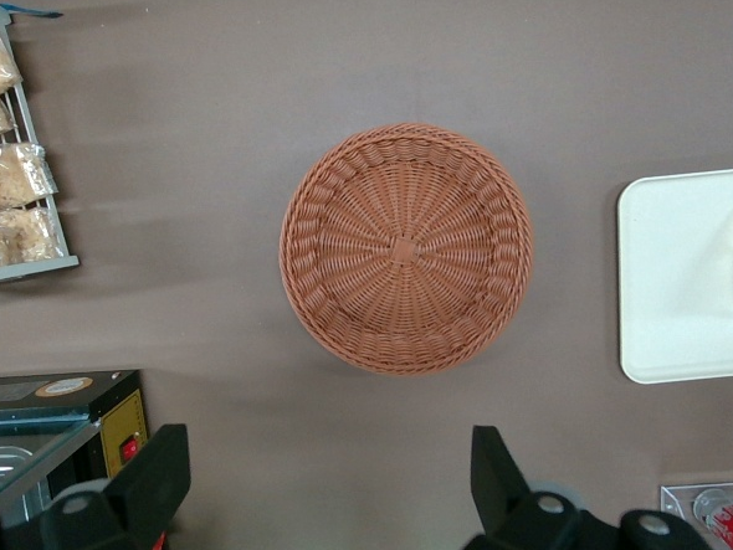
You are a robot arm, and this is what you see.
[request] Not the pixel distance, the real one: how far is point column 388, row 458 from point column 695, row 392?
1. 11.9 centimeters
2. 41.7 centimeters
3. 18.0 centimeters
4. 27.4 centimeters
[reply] 2.
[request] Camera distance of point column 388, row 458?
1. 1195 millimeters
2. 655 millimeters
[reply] 2.
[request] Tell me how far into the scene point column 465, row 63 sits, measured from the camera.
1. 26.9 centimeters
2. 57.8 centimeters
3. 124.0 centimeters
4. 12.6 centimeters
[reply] 2.
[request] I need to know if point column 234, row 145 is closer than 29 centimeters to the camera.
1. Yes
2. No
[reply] 2.
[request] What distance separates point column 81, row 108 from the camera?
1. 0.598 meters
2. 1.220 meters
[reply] 1.
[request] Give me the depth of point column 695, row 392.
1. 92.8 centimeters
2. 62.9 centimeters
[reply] 2.
